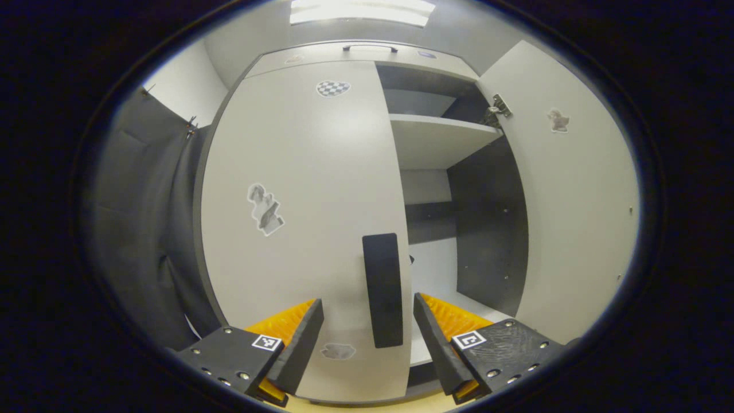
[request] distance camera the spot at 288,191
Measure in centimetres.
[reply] 18.0
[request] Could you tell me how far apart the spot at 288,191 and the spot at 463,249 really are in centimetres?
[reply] 48.4
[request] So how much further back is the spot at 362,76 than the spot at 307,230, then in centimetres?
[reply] 2.8
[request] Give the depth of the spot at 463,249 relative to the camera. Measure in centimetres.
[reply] 46.6
